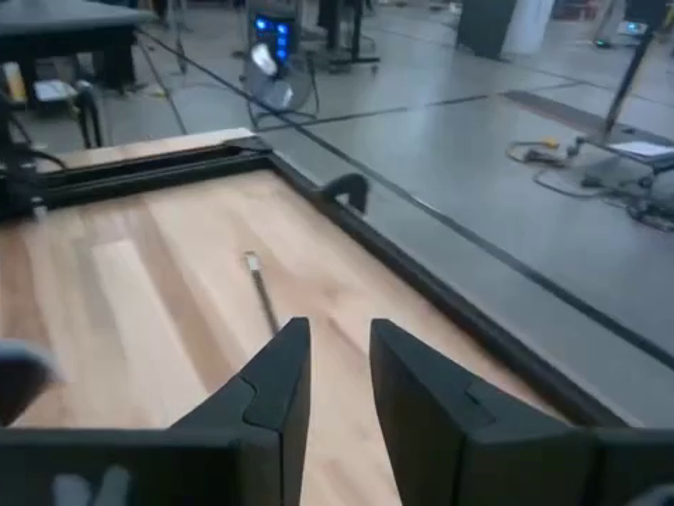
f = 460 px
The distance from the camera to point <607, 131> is 3.362 metres.
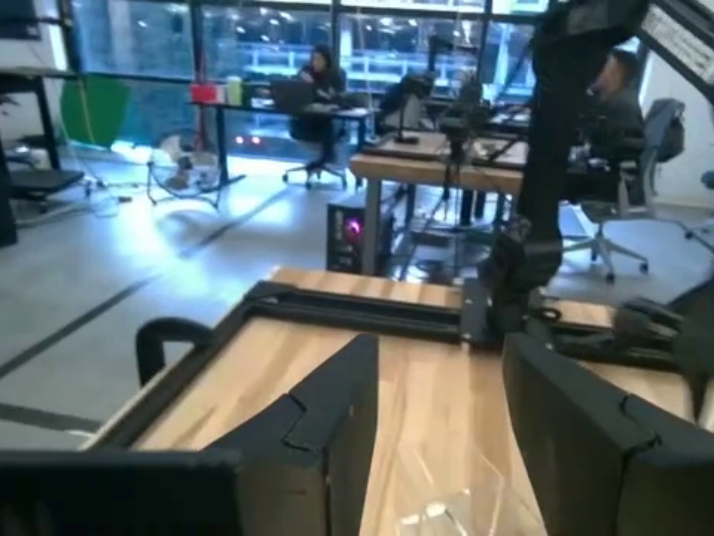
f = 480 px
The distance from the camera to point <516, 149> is 1.914 metres.
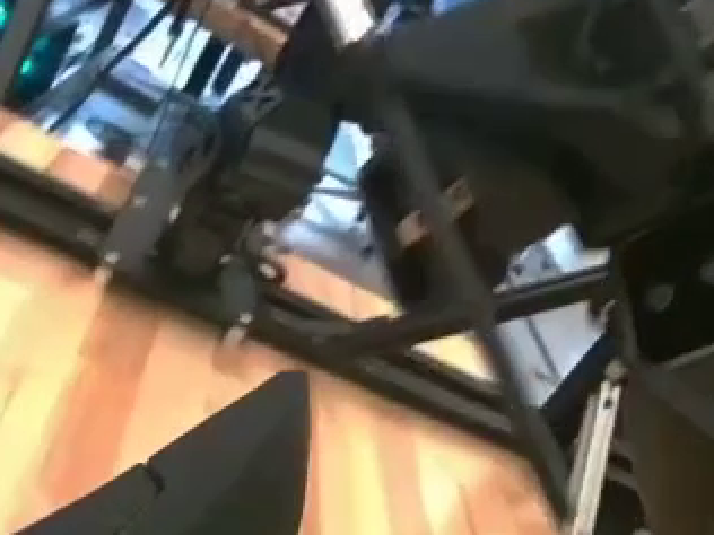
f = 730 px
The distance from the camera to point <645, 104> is 0.163 metres.
